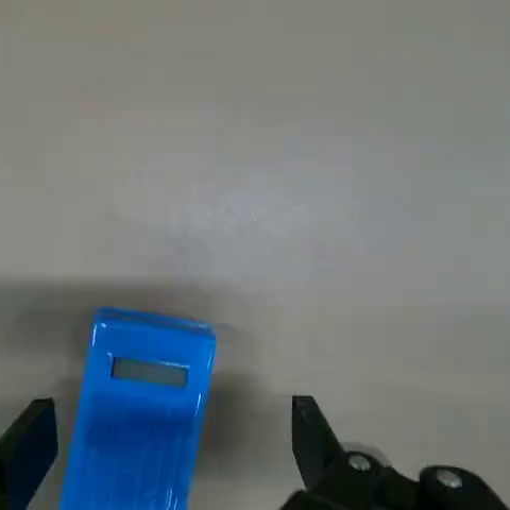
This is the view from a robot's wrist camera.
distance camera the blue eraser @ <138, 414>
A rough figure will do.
~17 cm
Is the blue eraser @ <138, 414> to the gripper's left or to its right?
left
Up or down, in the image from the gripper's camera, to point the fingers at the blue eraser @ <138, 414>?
down
